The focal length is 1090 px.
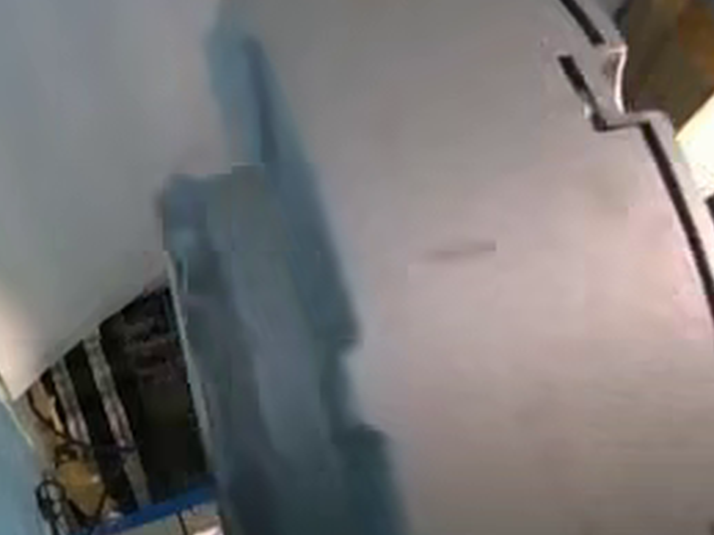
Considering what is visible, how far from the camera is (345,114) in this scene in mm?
91

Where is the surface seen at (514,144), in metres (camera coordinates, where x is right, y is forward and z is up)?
(0.012, 0.088, 0.010)

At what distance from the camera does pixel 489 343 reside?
0.266 ft

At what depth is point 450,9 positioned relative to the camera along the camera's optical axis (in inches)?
3.86

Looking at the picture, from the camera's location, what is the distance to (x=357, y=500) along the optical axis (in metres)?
0.086

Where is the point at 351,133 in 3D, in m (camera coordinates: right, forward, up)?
(-0.001, 0.089, 0.011)

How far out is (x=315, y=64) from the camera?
95 millimetres

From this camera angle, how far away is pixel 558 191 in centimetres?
8.6

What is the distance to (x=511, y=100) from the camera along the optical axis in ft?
0.298

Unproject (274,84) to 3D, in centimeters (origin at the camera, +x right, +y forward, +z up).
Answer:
(-0.7, 9.6, 1.6)

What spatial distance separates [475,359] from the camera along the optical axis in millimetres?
81

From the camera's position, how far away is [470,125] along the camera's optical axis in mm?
89
